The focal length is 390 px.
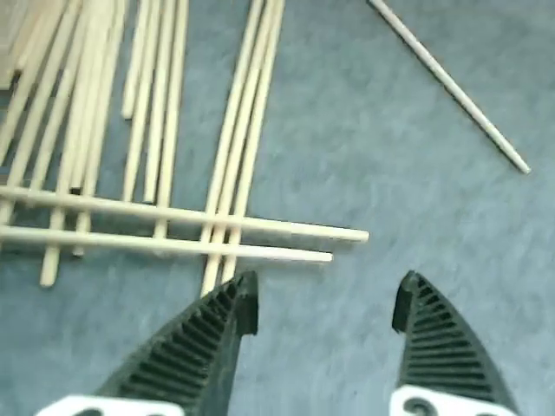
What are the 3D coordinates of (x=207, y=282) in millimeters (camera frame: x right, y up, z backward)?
(-41, -38, -200)

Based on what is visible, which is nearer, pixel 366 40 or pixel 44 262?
pixel 44 262

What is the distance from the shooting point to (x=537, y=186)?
26.2 cm

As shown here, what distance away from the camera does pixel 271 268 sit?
0.212 m

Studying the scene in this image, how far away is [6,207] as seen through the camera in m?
0.191

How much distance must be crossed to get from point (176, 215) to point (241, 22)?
13.2cm

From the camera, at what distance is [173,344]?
93mm

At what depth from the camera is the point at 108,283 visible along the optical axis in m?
0.194

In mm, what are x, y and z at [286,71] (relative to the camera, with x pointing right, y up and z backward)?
(-1, 86, -245)

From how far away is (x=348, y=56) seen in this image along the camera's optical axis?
0.258m

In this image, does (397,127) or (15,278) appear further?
(397,127)

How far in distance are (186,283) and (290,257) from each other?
0.056 metres

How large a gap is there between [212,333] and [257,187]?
0.130 metres

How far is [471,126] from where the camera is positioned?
0.263m

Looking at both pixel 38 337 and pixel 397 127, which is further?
pixel 397 127

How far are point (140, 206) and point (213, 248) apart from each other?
43 millimetres

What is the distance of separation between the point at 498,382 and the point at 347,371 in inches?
5.48

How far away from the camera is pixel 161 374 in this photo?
84mm

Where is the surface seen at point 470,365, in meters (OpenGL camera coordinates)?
(0.039, -0.033, -0.084)

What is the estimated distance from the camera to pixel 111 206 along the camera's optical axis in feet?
0.651

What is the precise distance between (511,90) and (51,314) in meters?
0.315
